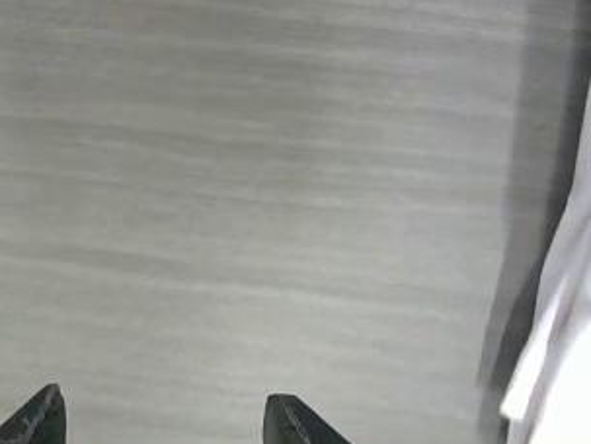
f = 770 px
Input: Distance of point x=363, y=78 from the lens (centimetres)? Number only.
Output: 27.2
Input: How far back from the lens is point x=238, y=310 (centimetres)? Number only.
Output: 28.8
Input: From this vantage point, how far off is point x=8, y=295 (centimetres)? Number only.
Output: 28.0
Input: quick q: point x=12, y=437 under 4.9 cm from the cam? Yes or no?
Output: no
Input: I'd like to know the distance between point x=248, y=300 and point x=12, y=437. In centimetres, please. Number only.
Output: 18.0
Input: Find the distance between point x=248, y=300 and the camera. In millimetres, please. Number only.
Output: 287
